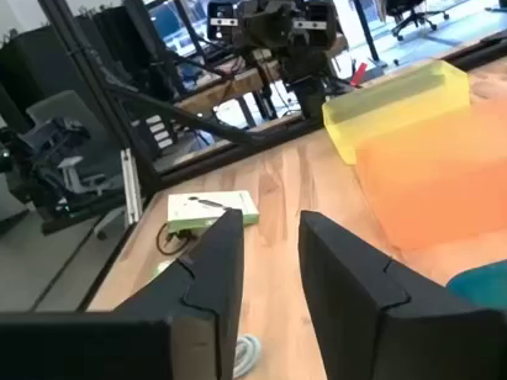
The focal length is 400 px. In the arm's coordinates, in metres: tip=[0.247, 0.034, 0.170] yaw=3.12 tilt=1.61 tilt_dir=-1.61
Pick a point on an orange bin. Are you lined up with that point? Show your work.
Orange bin: pixel (495, 165)
Spot straight below the gripper: below the picture
Gap right in the picture ~ 0.146 m
Gap up in the picture ~ 0.193 m
Picture right, in the arm's axes = (cos(yaw), sin(yaw)) = (cos(3.12), sin(3.12)) = (-1.000, 0.022)
Picture up, in the arm's axes = (-sin(yaw), cos(yaw)) = (-0.022, -1.000)
Move = gap right * picture right + gap up * picture up = 0.146 * (-1.000, 0.022) + 0.193 * (-0.022, -1.000) = (-0.150, -0.190) m
New position = tip + move = (0.247, 0.034) + (-0.150, -0.190) = (0.097, -0.156) m
Length of the move = sqrt((-0.150)**2 + (-0.190)**2) = 0.242 m
Lined up (within 0.02 m)? 0.242 >= 0.02, so no
